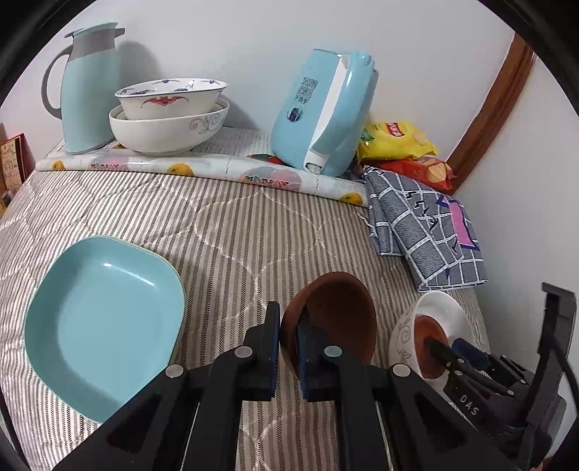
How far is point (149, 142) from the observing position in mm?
223

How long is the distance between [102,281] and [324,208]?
28.7 cm

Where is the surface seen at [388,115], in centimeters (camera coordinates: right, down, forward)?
(22.7, -30.5, 39.0)

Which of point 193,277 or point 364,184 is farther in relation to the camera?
point 364,184

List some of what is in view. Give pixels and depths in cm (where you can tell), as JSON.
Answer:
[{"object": "brown bowl", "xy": [337, 319], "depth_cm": 13.6}, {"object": "striped quilt", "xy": [224, 232], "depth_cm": 23.8}, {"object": "mat", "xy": [203, 169], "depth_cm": 26.3}, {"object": "kettle", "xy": [326, 112]}, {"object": "jug", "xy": [87, 87]}]

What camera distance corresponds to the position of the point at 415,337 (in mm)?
194

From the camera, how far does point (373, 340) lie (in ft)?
0.420

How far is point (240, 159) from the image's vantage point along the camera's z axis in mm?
287

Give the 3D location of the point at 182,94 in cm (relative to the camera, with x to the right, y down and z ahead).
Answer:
(-12.8, -19.3, 20.0)

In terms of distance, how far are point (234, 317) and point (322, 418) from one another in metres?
0.121

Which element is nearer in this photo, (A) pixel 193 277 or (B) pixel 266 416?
(B) pixel 266 416

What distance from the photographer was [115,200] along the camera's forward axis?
216 millimetres

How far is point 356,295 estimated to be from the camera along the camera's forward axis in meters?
0.133

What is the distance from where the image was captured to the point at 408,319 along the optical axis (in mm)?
174

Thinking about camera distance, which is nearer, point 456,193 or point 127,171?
point 127,171

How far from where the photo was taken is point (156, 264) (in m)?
0.159

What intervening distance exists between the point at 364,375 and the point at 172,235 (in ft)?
0.728

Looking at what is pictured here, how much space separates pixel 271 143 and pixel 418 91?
363mm
